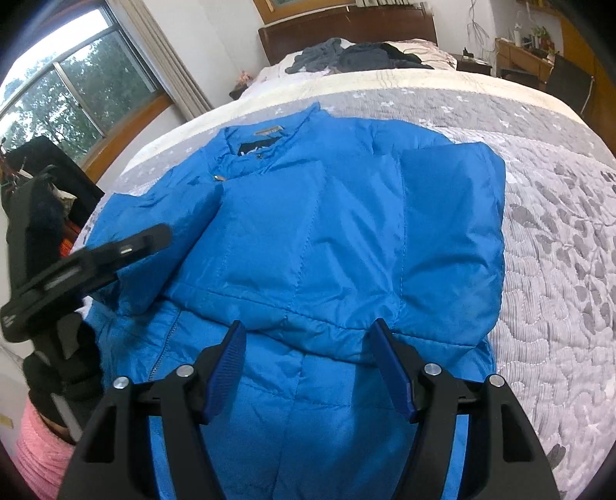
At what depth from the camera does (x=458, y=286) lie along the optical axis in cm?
10.0

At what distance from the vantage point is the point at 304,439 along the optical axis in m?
0.098

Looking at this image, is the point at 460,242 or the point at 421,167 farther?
the point at 421,167

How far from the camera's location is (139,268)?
0.155 meters

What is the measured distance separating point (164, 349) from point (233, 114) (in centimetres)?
51.5

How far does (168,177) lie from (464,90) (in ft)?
1.725

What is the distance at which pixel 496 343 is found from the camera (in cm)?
10.6

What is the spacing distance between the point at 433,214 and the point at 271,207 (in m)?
0.123

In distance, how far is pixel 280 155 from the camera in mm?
239

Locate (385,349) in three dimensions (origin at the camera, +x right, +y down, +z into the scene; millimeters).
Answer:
(32, 36, 90)

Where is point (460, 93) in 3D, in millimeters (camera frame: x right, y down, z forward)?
(245, -271, 246)

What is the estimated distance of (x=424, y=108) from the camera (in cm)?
23.9

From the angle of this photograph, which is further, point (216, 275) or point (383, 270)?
point (216, 275)

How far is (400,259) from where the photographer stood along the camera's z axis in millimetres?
130

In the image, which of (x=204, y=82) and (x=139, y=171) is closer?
(x=139, y=171)

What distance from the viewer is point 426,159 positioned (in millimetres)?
148

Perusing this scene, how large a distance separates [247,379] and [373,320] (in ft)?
0.266

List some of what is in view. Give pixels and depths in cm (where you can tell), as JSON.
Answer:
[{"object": "wooden headboard", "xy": [346, 30]}, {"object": "bright blue puffer jacket", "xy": [308, 239], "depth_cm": 15.7}, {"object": "grey patterned quilt", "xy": [550, 230]}]
